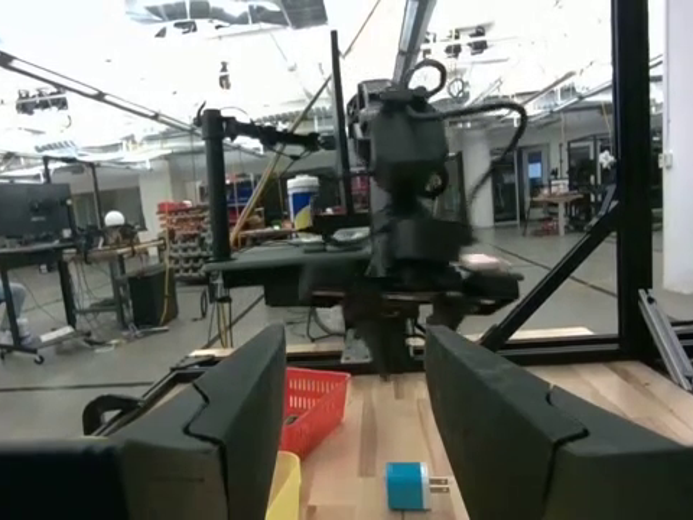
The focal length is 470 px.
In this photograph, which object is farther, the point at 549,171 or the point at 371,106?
the point at 549,171

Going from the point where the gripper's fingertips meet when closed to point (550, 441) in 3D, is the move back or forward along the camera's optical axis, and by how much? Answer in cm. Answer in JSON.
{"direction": "back", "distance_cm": 4.9}

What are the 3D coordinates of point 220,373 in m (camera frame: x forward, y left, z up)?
(0.077, 0.021, -0.019)

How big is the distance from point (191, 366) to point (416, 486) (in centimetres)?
47.9

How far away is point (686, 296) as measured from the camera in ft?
10.80

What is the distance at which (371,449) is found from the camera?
1.695ft

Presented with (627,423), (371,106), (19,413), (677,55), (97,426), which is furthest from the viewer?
(677,55)

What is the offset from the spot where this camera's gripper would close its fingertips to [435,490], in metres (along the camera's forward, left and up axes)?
(0.334, -0.081, -0.198)

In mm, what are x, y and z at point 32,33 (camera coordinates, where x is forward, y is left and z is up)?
(3305, 2337, 1683)

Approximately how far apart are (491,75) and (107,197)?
3.68m

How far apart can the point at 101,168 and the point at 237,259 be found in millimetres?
3738

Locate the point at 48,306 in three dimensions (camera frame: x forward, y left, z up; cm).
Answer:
(367.6, 246.6, -38.9)

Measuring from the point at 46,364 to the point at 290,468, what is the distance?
3.24 metres

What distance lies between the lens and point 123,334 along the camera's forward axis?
3.42m

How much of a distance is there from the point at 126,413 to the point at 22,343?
10.735 ft

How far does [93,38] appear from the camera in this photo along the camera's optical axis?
3.54 meters

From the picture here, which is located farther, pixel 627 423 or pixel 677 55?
pixel 677 55

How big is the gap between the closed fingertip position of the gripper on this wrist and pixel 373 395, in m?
0.56

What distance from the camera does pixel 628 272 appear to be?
2.272ft

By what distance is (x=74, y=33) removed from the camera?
343.4cm

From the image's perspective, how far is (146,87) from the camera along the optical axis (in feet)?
13.29

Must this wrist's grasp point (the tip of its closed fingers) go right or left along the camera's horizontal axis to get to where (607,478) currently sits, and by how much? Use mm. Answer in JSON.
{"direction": "right", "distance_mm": 26}

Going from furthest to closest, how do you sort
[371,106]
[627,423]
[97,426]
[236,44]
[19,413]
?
[236,44], [19,413], [97,426], [371,106], [627,423]

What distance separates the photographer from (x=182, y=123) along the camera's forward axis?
14.378ft

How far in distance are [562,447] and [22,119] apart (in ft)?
17.18

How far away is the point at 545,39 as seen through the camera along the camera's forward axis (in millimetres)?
4180

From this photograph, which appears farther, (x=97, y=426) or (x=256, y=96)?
(x=256, y=96)
